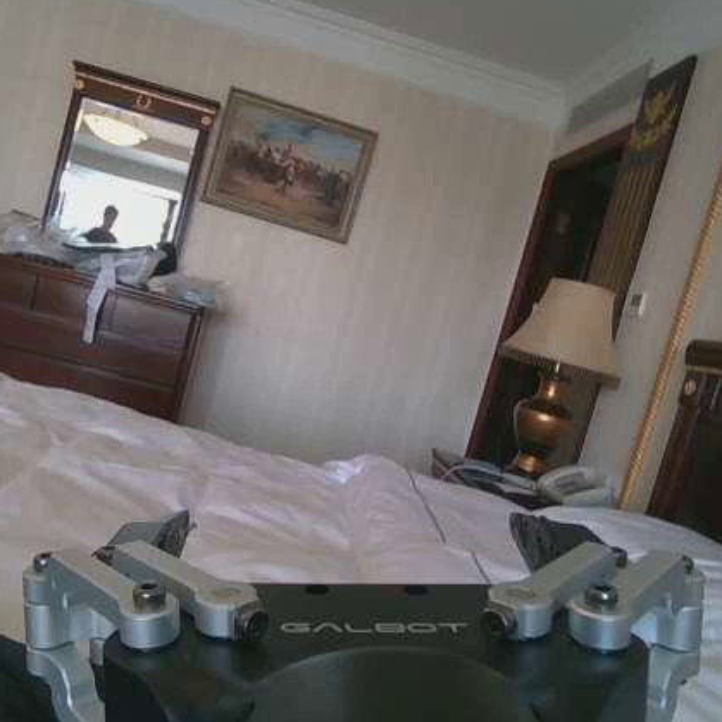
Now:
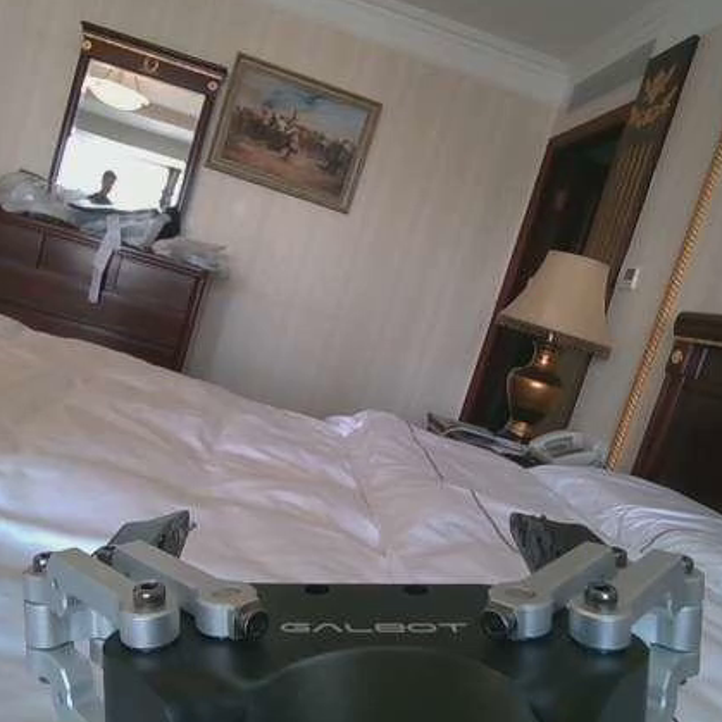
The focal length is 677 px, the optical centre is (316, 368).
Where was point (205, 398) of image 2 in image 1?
[193, 449]
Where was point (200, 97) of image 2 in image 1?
[194, 132]
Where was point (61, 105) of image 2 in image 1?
[54, 146]
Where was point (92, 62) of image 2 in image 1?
[85, 101]
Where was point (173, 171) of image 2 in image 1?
[173, 204]
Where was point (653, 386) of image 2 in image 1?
[666, 418]
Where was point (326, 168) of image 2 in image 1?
[323, 198]
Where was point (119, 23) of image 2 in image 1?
[111, 61]
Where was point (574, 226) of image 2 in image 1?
[577, 253]
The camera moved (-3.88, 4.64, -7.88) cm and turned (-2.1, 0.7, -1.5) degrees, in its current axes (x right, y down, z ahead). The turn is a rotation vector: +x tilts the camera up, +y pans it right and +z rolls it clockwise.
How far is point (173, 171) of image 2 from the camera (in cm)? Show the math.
In image 1: (173, 204)
Lens distortion: small
With the camera's turn undone = (173, 204) rotated by (2.1, -0.7, 1.5) degrees = (168, 173)
Parallax in x = 168 - 173 = -5 px, too small to triangulate
Depth ~ 357.9 cm
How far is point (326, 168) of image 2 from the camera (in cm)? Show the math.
In image 1: (323, 198)
Lens distortion: small
With the camera's turn undone = (323, 198) rotated by (2.1, -0.7, 1.5) degrees = (320, 172)
Parallax in x = 320 - 326 = -6 px, too small to triangulate
Depth ~ 368.5 cm
